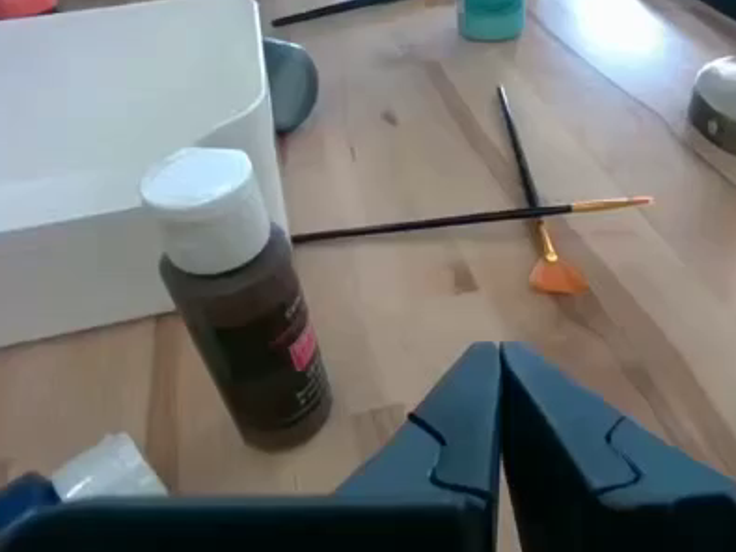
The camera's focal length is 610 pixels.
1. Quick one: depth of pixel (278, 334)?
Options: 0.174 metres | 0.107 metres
0.174 metres
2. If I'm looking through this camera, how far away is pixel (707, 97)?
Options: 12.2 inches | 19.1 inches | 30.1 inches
12.2 inches
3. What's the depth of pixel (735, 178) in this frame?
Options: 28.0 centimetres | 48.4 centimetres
28.0 centimetres
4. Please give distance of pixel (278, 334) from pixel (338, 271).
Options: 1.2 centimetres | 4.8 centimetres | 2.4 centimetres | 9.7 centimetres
9.7 centimetres
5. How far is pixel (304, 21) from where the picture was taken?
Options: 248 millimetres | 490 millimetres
490 millimetres
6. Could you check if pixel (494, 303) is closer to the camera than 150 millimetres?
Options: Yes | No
No
